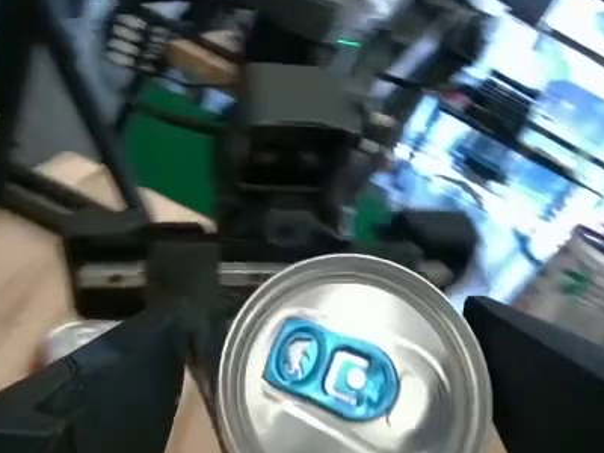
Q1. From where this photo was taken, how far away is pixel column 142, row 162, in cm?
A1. 156.9 centimetres, roughly.

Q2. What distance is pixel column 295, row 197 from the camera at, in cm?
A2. 22.0 centimetres.

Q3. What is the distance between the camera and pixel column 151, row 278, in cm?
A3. Its depth is about 18.8 centimetres.

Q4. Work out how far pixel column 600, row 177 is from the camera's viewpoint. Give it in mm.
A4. 3929 millimetres, roughly.

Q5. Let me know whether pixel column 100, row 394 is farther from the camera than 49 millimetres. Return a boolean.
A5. True

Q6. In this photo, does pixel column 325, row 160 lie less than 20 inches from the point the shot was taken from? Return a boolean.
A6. True

